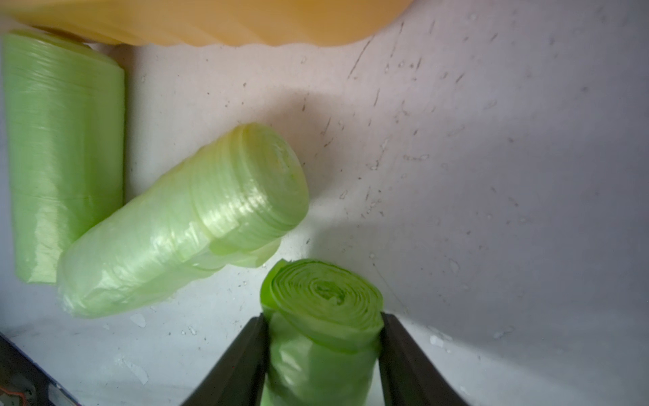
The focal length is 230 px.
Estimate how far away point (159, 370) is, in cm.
17.9
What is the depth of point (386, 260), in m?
0.113
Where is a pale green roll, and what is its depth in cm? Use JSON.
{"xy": [213, 216], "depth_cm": 8.5}
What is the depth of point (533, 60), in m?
0.086
